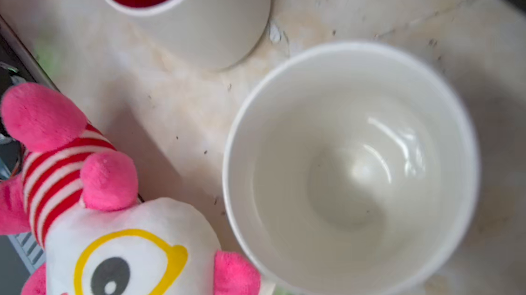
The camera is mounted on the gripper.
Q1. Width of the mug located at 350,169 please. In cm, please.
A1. Close to 8.2 centimetres.

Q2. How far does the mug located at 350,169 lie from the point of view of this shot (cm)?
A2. Its depth is about 19.2 centimetres.

